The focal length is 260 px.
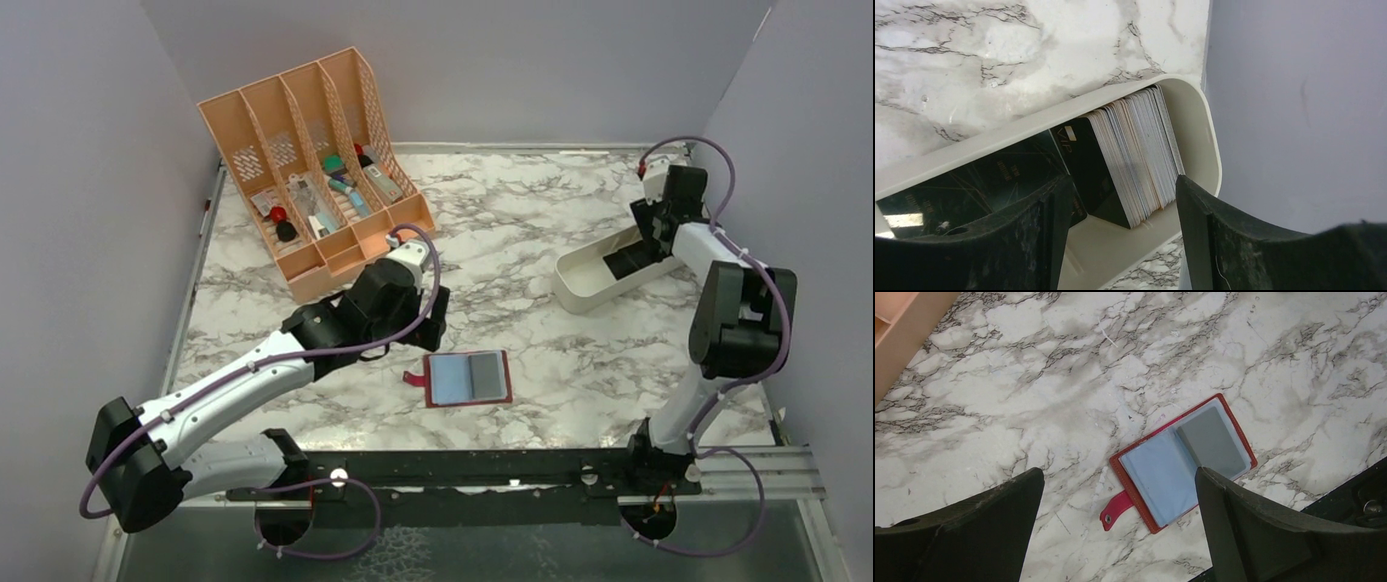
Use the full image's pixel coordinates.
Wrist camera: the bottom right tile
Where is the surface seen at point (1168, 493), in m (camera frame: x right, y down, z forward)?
(0.040, 0.061, 0.300)

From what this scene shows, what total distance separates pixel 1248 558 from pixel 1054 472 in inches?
9.33

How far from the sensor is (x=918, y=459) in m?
0.264

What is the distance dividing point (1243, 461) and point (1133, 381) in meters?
0.162

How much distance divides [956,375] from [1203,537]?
33.2cm

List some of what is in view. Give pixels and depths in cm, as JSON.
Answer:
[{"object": "grey card", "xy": [1210, 442], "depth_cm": 30.7}]

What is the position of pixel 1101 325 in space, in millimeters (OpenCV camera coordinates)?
(-37, -130, 295)

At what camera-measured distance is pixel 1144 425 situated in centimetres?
30.5

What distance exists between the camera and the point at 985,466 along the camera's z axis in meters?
0.275

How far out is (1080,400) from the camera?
29.2 cm

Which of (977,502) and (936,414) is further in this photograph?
(936,414)

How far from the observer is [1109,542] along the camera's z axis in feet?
0.980

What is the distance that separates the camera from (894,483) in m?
0.261

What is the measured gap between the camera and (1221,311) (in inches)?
12.62

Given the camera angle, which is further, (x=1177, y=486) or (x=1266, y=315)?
(x=1266, y=315)

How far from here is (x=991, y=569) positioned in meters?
0.092

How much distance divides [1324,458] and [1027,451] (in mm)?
376

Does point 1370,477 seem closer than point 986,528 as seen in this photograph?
No
